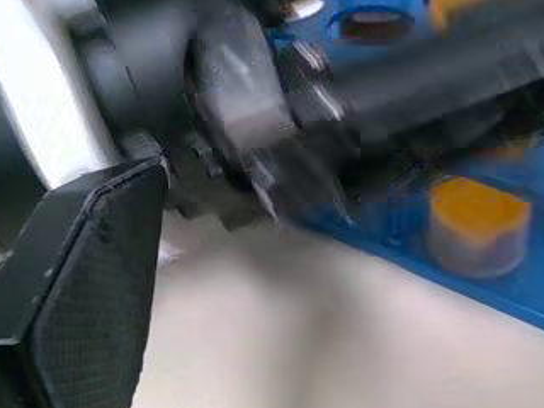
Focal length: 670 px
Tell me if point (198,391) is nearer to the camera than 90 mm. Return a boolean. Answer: false
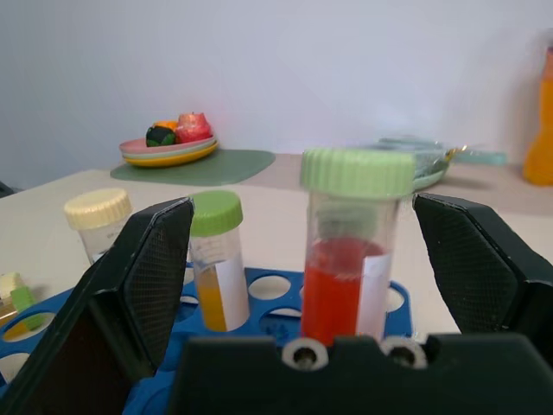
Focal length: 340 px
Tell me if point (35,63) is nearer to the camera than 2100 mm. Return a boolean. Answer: true
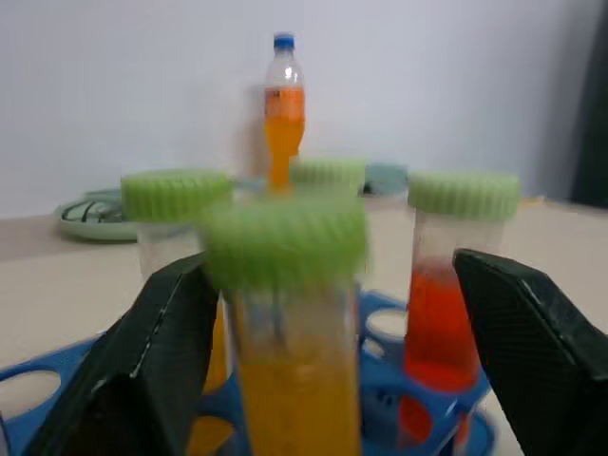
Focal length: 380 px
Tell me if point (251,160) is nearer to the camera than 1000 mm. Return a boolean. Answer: true
